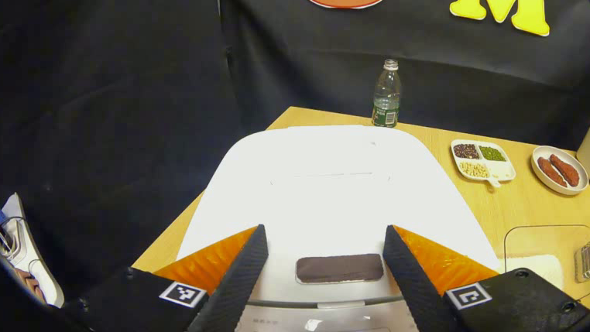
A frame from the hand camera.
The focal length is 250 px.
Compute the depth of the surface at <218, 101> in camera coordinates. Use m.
Approximately 0.79 m.
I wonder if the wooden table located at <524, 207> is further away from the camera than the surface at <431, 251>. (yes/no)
Yes
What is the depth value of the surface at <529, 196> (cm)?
I'd estimate 35 cm.
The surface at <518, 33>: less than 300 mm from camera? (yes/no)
No
